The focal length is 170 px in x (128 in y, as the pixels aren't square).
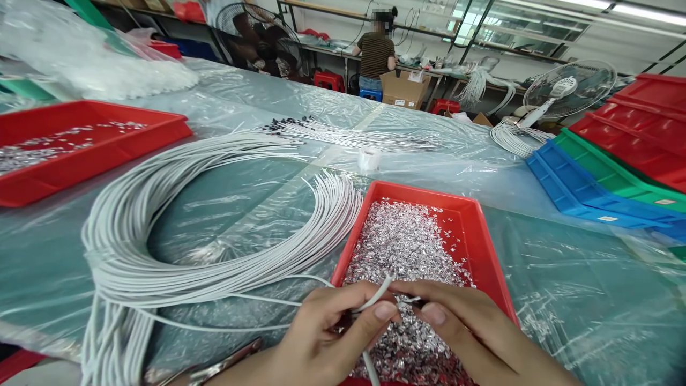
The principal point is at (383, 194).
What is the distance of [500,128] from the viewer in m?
0.80

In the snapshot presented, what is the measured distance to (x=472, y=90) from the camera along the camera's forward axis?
1.83 metres

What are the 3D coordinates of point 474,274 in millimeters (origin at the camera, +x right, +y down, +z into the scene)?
(164, 192, 303)

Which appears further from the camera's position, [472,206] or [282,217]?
[472,206]

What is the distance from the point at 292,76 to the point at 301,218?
11.926 feet

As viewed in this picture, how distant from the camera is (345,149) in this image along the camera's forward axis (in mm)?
544

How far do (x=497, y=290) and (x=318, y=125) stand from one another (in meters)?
0.76

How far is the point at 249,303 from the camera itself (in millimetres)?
226

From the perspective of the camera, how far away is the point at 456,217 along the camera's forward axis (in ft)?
1.33

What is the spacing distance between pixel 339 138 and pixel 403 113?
0.47m

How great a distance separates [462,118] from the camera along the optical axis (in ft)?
4.37

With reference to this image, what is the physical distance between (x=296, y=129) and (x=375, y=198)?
1.407 ft

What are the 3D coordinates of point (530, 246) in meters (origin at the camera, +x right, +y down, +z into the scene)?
(0.329, 0.155, 0.376)

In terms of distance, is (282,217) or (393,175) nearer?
(282,217)

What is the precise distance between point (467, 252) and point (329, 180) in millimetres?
367

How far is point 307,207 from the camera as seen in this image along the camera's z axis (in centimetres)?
35.7

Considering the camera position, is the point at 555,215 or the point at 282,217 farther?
the point at 555,215

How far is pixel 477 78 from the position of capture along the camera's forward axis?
1.79 m

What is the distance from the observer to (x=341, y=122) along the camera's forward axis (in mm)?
673

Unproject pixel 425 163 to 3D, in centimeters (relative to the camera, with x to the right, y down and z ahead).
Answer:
(13.9, -13.6, 55.6)

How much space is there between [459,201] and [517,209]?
0.684 feet
